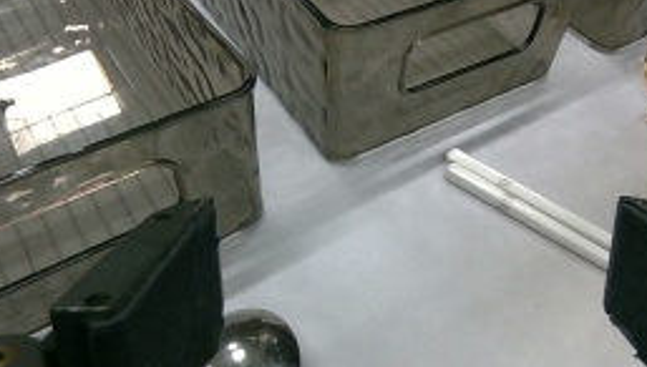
Q: I'd like the distance from the camera to point x=466, y=310. Tell me briefly.
A: About 213 mm from the camera.
Q: Point x=273, y=330 or point x=376, y=204, farther from camera? Answer in a sentence.
A: I'd go with point x=376, y=204.
Q: Who's farther from the camera here, point x=373, y=41 or point x=562, y=134? Tell me briefly.
A: Point x=562, y=134, by depth.
Q: Could you figure out which of point x=386, y=96 and point x=91, y=157 is farther away? Answer in a sentence.
A: It's point x=386, y=96.
